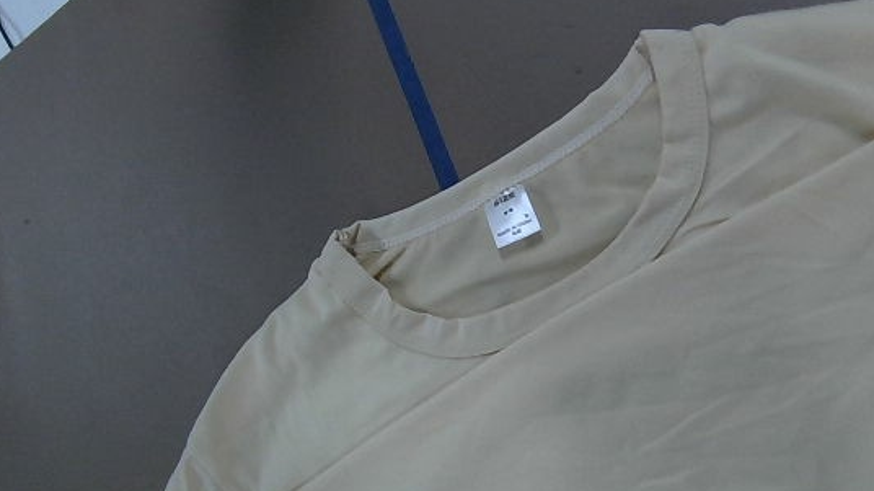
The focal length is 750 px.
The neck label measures 0.8 in across.
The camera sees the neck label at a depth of 13.0 in.
